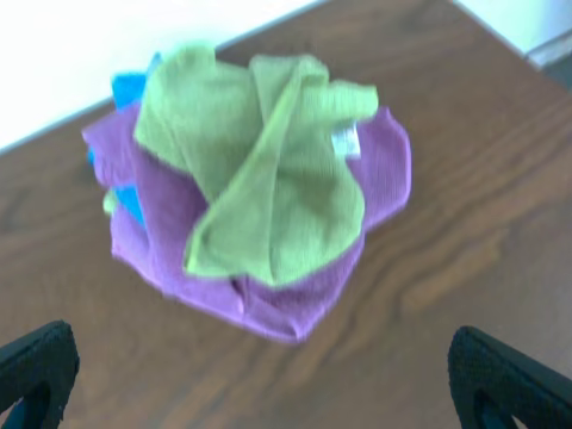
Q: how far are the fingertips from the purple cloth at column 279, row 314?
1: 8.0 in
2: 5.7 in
1
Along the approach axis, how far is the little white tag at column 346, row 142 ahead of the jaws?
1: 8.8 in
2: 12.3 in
1
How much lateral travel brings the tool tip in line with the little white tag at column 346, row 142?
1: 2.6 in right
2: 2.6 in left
1
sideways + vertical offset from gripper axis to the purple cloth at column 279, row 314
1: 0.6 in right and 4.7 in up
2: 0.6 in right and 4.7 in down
2
